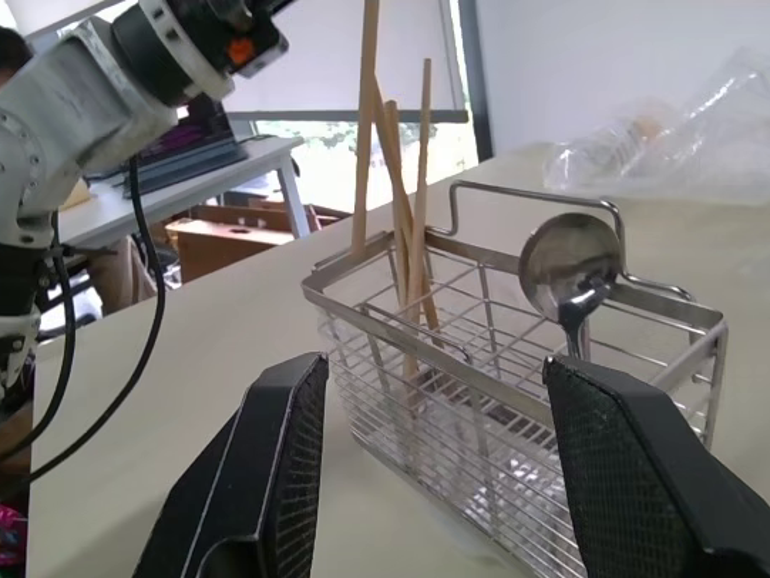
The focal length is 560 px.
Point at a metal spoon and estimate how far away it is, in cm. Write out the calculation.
Location: (570, 262)
Edges: (547, 318), (590, 216)
Size in the image = √((590 − 547)² + (318 − 216)²) = 111 px
Physical size ≈ 4.9 cm
Distance = focal length × physical size ÷ size in the image = 560 × 4.9 ÷ 111 = 24.7 cm
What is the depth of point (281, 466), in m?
0.066
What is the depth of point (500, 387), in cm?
21.9
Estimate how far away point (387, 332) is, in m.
0.271
